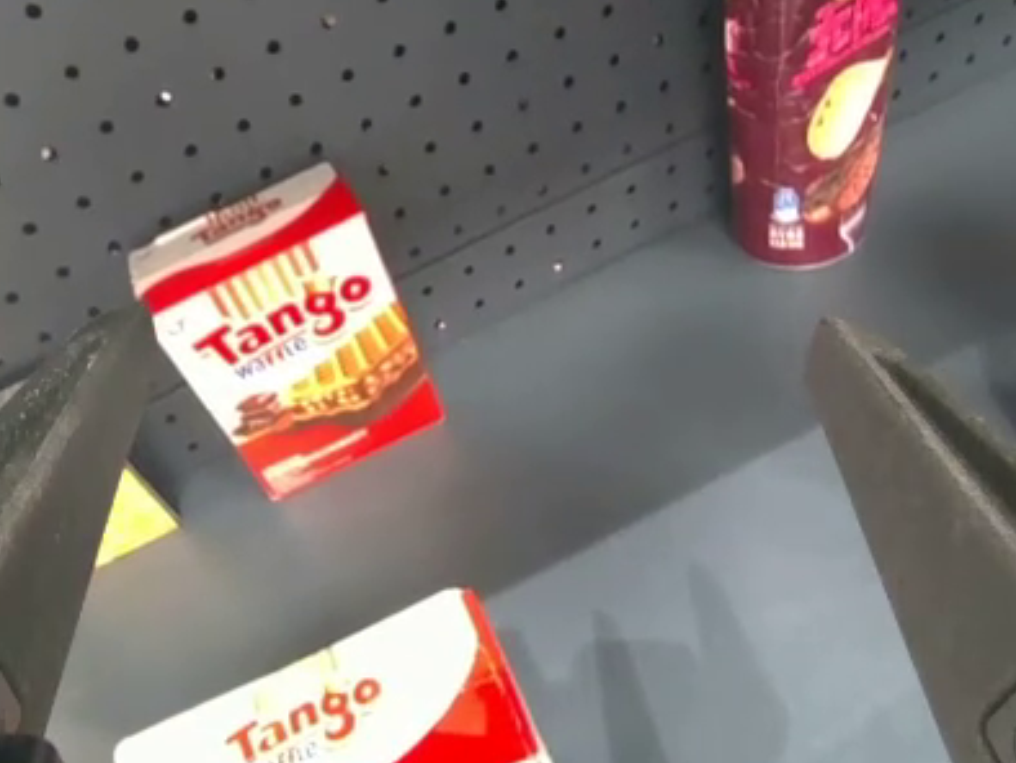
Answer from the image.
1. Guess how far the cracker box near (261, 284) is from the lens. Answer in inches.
The depth is 13.2 in.
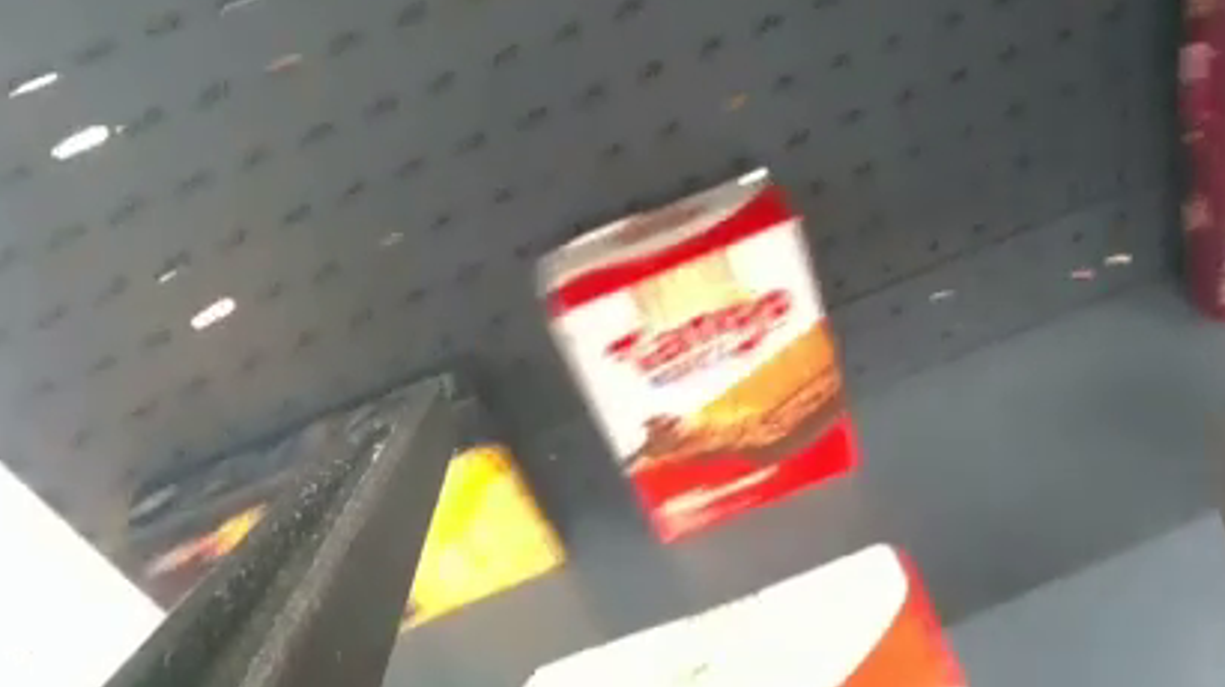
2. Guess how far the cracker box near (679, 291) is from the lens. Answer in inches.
The depth is 14.6 in.
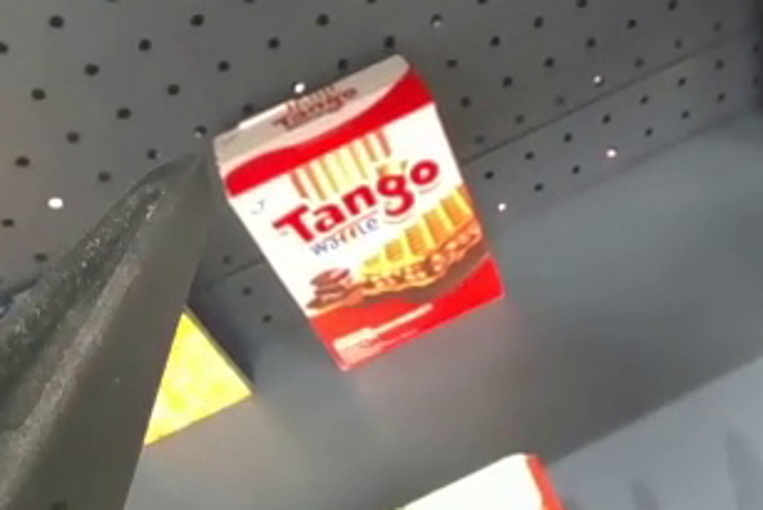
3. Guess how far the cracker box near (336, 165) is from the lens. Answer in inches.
The depth is 13.7 in.
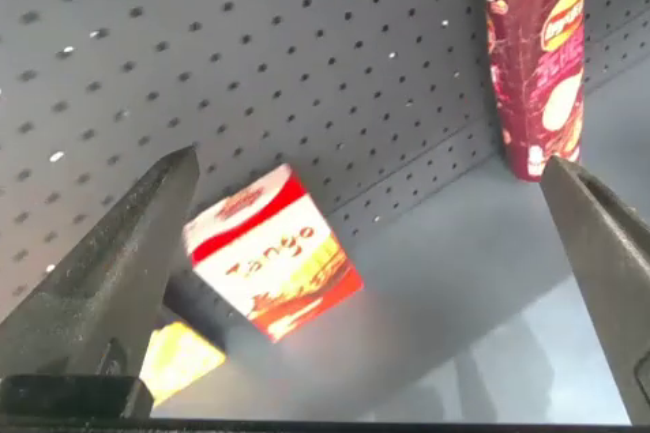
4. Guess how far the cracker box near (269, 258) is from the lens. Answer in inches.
The depth is 13.5 in.
